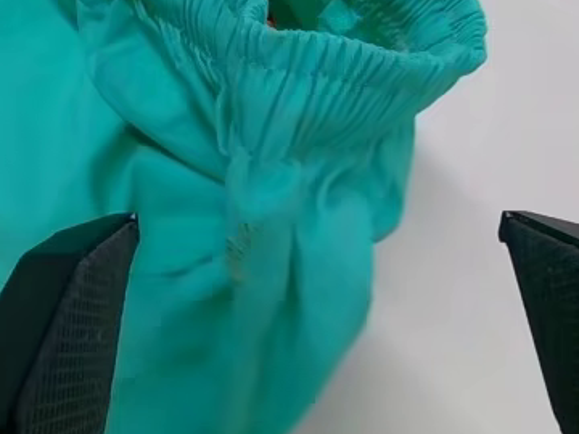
Say whether the point at <293, 95> sits closer to the lens than the point at <42, 349> does. Yes or no? Answer: no
In this image, which is closer: the point at <20, 124> or the point at <219, 24>? Answer: point at <219, 24>
How far off is the point at <61, 98> from whoever took this picture? In centimetres, please. Digits only. Answer: 18.6
distance camera the point at <121, 203>
In centimetres, please. Digits only. Answer: 17.6
Find the depth of the point at <290, 110>. In centimetres, please. Digits only. Answer: 11.6
